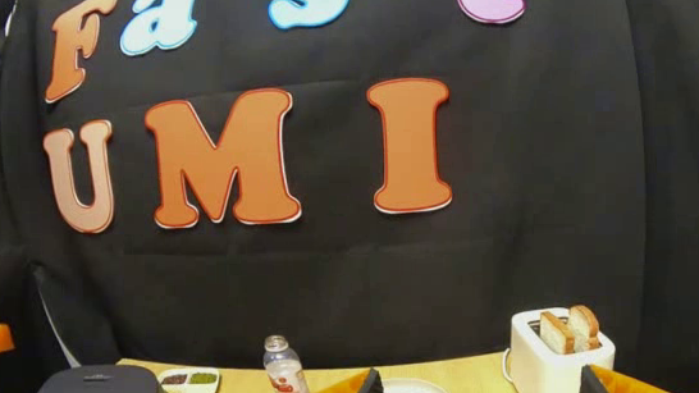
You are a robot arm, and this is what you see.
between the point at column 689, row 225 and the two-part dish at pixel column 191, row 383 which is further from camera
two-part dish at pixel column 191, row 383
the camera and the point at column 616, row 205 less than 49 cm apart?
no
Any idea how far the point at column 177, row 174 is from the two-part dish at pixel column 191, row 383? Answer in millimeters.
528
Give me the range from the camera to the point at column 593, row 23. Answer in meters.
0.764
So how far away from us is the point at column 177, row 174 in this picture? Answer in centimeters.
89.1
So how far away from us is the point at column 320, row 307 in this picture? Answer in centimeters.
89.3
